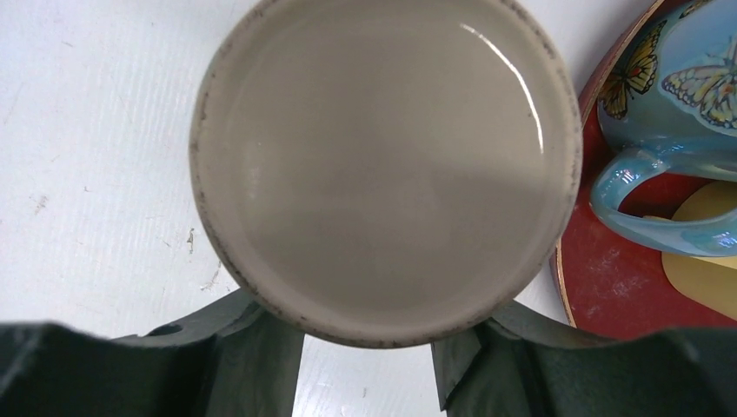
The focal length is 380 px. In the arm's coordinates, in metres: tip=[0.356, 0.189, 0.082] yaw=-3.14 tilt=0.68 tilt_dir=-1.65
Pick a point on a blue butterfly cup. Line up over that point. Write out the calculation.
Blue butterfly cup: at (668, 93)
Where the gripper would land: (360, 221)
Gap right in the image ~ 0.131 m
Gap up in the image ~ 0.065 m
Image right, in the arm's axes = (cos(yaw), sin(yaw)) = (cos(-3.14), sin(-3.14)) = (-1.000, -0.002)
Image up, in the arm's axes = (-sin(yaw), cos(yaw)) = (0.002, -1.000)
Move = gap right * image right + gap up * image up = 0.131 * (-1.000, -0.002) + 0.065 * (0.002, -1.000) = (-0.131, -0.065) m
New position = tip + move = (0.356, 0.189) + (-0.131, -0.065) = (0.225, 0.124) m
Length of the move = sqrt((-0.131)**2 + (-0.065)**2) = 0.146 m
Lined up already (within 0.02 m)? 0.146 >= 0.02, so no
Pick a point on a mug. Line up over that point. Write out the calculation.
Mug: at (385, 139)
Where the gripper would land: (360, 221)
Gap right in the image ~ 0.001 m
Gap up in the image ~ 0.046 m
Image right, in the arm's axes = (cos(yaw), sin(yaw)) = (cos(-3.14), sin(-3.14)) = (-1.000, -0.002)
Image up, in the arm's axes = (-sin(yaw), cos(yaw)) = (0.002, -1.000)
Move = gap right * image right + gap up * image up = 0.001 * (-1.000, -0.002) + 0.046 * (0.002, -1.000) = (-0.001, -0.046) m
New position = tip + move = (0.356, 0.189) + (-0.001, -0.046) = (0.355, 0.143) m
Length of the move = sqrt((-0.001)**2 + (-0.046)**2) = 0.046 m
Lined up already (within 0.02 m)? 0.046 >= 0.02, so no
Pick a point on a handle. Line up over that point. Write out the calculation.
Handle: at (700, 238)
Where the gripper would land: (360, 221)
Gap right in the image ~ 0.123 m
Gap up in the image ~ 0.010 m (measured parallel to the ground, though from here the point appears below the landing spot)
Image right, in the arm's axes = (cos(yaw), sin(yaw)) = (cos(-3.14), sin(-3.14)) = (-1.000, -0.002)
Image up, in the arm's axes = (-sin(yaw), cos(yaw)) = (0.002, -1.000)
Move = gap right * image right + gap up * image up = 0.123 * (-1.000, -0.002) + 0.010 * (0.002, -1.000) = (-0.123, -0.010) m
New position = tip + move = (0.356, 0.189) + (-0.123, -0.010) = (0.233, 0.179) m
Length of the move = sqrt((-0.123)**2 + (-0.010)**2) = 0.123 m
Lined up already (within 0.02 m)? 0.123 >= 0.02, so no
